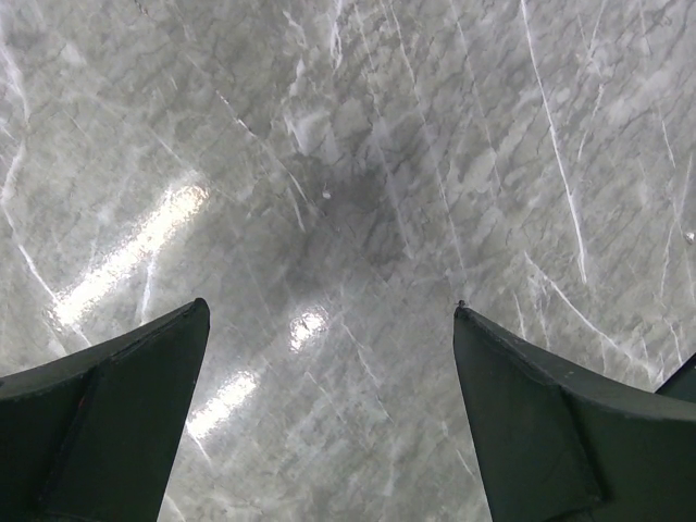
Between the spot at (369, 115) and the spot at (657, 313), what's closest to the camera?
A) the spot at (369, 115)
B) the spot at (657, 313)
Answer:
A) the spot at (369, 115)
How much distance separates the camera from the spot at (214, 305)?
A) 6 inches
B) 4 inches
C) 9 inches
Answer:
C) 9 inches
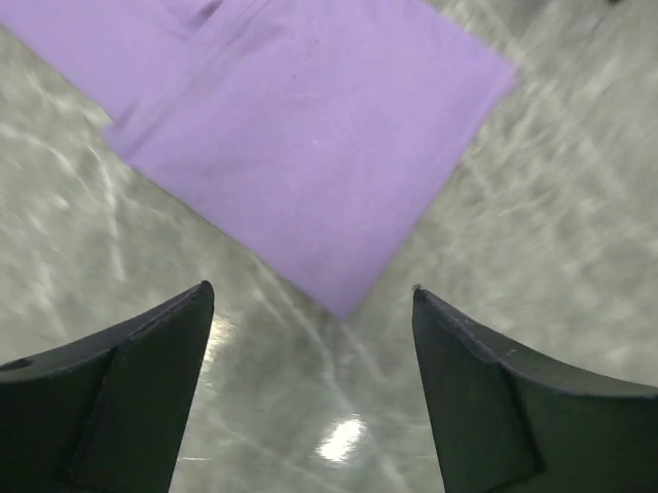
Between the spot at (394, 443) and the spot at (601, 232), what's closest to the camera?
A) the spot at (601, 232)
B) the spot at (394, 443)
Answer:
B) the spot at (394, 443)
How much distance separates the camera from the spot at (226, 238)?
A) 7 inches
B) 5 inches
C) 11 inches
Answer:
C) 11 inches
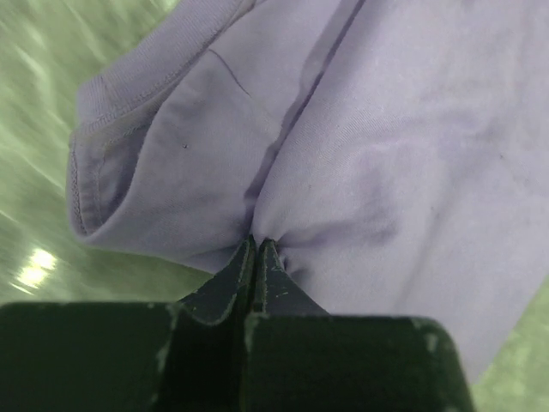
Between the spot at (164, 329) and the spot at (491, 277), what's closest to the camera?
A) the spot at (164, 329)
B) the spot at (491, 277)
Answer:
A) the spot at (164, 329)
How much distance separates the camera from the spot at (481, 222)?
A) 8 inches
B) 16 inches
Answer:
A) 8 inches
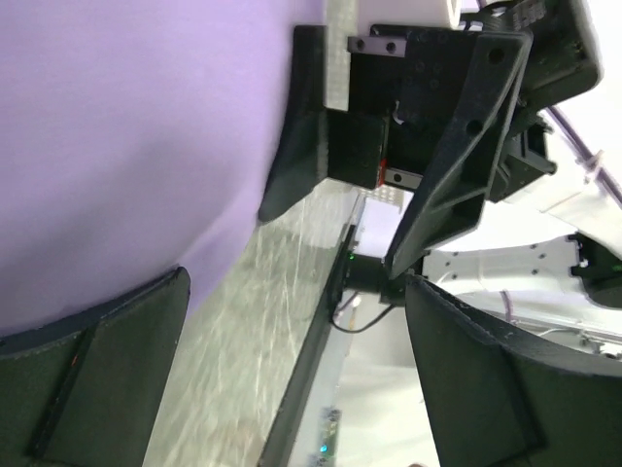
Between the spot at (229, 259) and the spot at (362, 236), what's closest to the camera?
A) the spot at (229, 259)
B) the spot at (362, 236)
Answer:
A) the spot at (229, 259)
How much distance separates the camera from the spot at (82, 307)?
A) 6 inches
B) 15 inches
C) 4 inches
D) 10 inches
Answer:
C) 4 inches
